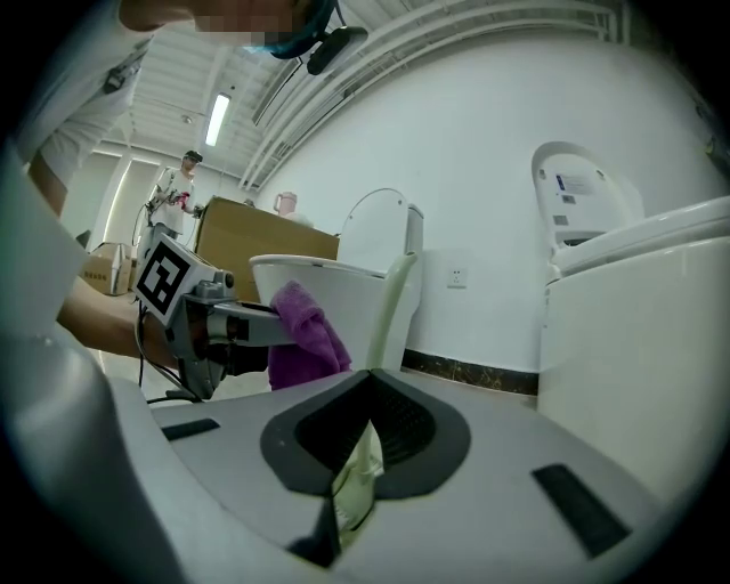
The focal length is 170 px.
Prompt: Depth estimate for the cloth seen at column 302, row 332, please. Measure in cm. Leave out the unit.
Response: 13.9

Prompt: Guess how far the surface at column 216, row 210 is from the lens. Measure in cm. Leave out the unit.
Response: 47.2

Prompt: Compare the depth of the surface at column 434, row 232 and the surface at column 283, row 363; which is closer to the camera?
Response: surface at column 283, row 363

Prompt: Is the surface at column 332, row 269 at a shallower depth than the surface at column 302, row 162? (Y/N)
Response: Y

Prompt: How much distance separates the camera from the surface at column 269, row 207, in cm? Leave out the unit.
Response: 257.8

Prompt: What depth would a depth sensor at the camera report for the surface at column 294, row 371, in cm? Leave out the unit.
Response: 15.4

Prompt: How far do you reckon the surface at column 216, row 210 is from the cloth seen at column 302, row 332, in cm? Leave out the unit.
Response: 67.2

